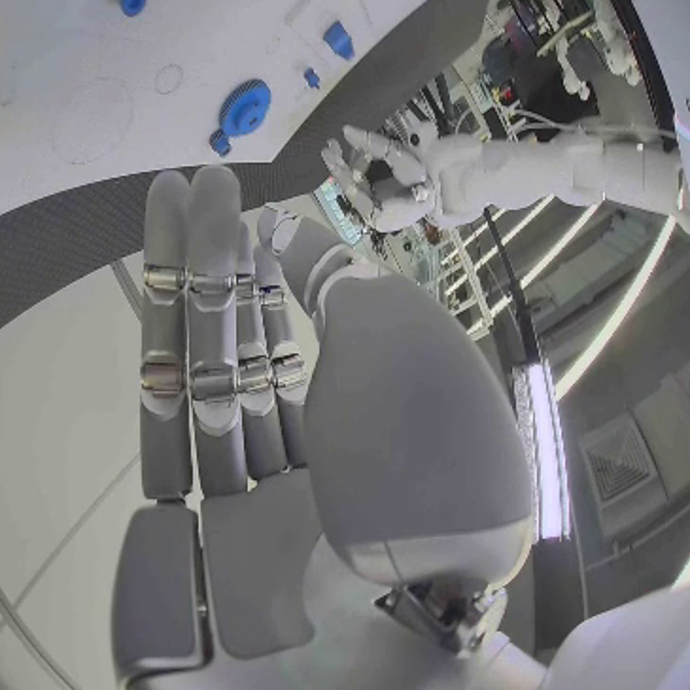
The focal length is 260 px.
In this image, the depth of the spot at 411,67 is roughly 370mm.
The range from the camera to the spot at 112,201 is 167mm.
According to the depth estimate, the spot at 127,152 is 138mm from the camera.
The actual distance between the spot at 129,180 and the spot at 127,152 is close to 38mm.
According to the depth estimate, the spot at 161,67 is 102mm from the camera.
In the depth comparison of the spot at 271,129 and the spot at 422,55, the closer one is the spot at 271,129.
